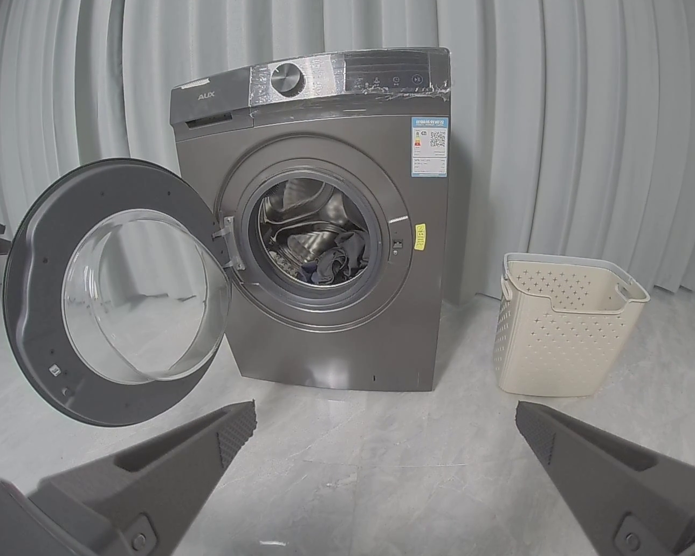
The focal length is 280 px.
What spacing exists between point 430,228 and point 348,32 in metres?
0.793

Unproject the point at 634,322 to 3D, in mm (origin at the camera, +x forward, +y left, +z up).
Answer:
(485, -714, -126)

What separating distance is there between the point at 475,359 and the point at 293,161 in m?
0.808

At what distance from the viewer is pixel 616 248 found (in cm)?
91.4

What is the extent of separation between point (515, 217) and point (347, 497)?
107.4cm

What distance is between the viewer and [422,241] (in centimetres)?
55.1

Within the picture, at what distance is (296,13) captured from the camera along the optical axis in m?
0.726

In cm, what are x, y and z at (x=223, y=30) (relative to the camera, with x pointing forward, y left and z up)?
(82.6, 51.9, 95.8)

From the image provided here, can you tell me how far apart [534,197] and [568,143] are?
0.256 metres

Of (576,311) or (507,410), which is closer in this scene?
(576,311)

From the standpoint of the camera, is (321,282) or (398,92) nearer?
(398,92)

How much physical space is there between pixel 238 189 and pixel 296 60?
0.291 meters

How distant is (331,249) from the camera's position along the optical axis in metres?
0.783

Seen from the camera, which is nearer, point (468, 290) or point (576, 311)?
point (576, 311)

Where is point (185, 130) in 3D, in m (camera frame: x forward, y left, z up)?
(0.530, 0.365, 0.317)

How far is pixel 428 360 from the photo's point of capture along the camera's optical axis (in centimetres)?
69.3

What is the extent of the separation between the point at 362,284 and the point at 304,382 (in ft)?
1.267

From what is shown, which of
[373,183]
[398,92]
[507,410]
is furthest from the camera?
[507,410]

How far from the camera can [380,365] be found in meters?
0.727

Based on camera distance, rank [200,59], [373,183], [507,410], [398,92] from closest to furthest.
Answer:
[398,92]
[373,183]
[507,410]
[200,59]

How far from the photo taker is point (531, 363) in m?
0.635

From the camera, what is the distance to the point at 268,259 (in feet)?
2.344

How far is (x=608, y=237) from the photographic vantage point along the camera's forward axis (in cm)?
90.5
